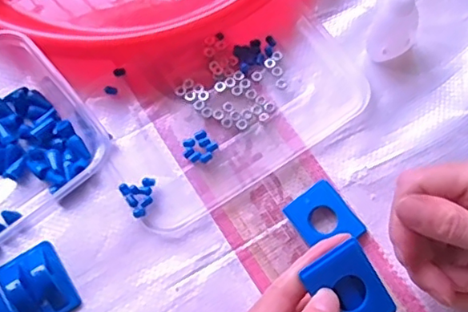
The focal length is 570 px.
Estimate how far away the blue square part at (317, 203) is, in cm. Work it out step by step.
Edges: (316, 182), (360, 237)
True span ≈ 4.3 cm
Span in pixels = sqrt((360 - 316)^2 + (237 - 182)^2) = 70 px
Distance = focal length * true span / span in pixels = 570 * 4.3 / 70 = 35.0 cm
